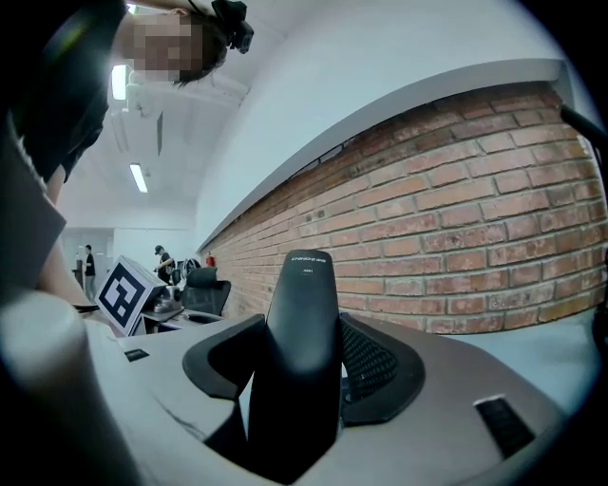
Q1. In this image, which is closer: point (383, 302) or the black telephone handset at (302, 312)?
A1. the black telephone handset at (302, 312)

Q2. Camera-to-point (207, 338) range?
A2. about 5.2 cm

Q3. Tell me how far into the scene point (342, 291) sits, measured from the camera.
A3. about 50.2 cm

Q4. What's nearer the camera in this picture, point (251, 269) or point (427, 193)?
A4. point (427, 193)

